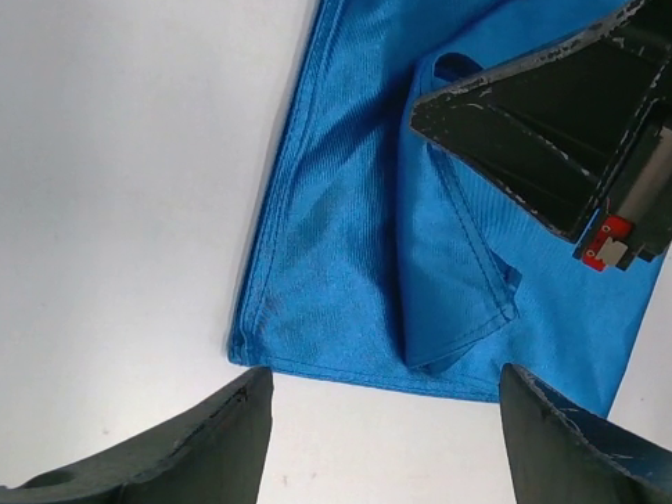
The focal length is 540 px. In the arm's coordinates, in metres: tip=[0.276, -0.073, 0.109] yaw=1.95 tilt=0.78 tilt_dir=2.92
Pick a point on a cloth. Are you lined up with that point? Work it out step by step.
Cloth: at (396, 274)
Going straight down, the gripper lands at: (270, 295)
Gap right in the picture ≈ 0.063 m
Gap up in the picture ≈ 0.001 m
Picture right, in the arm's axes = (cos(yaw), sin(yaw)) = (cos(1.95), sin(1.95)) = (-0.370, 0.929)
Picture up, in the arm's axes = (-sin(yaw), cos(yaw)) = (-0.929, -0.370)
Move = gap right * picture right + gap up * picture up = 0.063 * (-0.370, 0.929) + 0.001 * (-0.929, -0.370) = (-0.024, 0.058) m
Target = tip + move = (0.276, -0.073) + (-0.024, 0.058) = (0.252, -0.015) m
Distance to move = sqrt((-0.024)^2 + 0.058^2) = 0.063 m
Lined up (within 0.02 m)? 0.063 >= 0.02, so no
